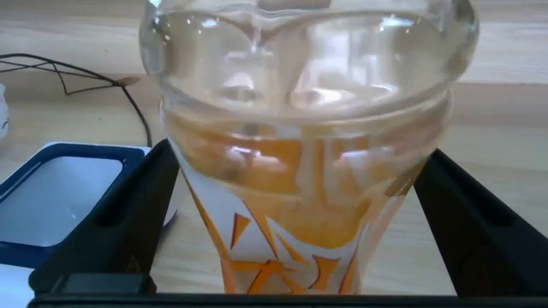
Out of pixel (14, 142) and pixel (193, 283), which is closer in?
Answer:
pixel (193, 283)
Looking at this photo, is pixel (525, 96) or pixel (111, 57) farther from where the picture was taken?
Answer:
pixel (111, 57)
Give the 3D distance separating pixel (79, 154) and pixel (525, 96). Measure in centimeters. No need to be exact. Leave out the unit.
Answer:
48
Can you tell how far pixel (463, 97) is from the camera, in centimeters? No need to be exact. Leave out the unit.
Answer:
35
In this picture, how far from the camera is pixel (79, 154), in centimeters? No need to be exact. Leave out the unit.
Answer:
20
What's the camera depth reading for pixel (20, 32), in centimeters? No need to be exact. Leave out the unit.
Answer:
51
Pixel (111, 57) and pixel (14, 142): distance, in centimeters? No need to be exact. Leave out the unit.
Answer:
23
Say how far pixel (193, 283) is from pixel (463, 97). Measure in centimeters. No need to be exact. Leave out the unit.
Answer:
37
